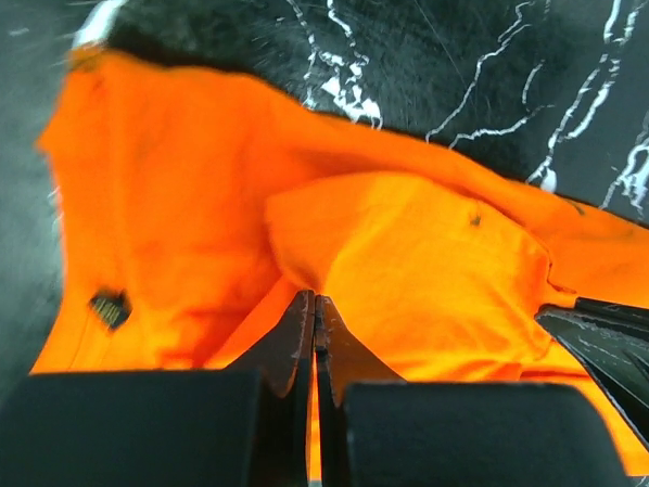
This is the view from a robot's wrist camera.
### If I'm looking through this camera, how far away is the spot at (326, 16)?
14.6 cm

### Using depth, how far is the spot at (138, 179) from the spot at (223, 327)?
6.9 cm

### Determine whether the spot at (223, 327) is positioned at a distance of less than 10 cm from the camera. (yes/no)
No

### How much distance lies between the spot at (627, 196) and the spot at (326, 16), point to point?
18.4 cm

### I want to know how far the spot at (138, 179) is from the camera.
13.9 cm

